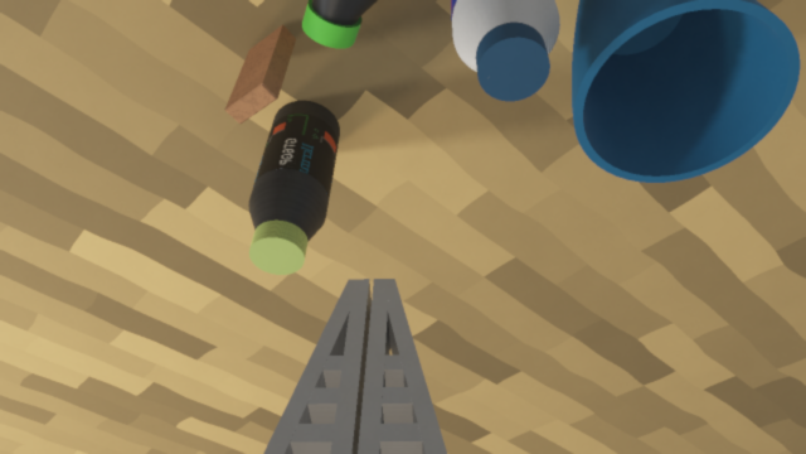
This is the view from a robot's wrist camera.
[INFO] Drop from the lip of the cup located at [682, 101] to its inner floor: 9.1 cm
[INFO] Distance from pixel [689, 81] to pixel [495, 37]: 14.5 cm
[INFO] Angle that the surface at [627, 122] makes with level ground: 80°
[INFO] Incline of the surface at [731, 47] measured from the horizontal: 79°
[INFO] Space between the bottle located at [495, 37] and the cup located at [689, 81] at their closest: 1.4 cm
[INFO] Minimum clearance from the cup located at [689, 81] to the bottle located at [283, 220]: 14.5 cm
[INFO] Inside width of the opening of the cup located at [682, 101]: 8.8 cm
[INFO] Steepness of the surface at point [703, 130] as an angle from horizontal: 81°
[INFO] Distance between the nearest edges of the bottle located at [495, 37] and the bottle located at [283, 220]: 11.3 cm
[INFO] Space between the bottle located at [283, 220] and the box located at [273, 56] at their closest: 3.1 cm
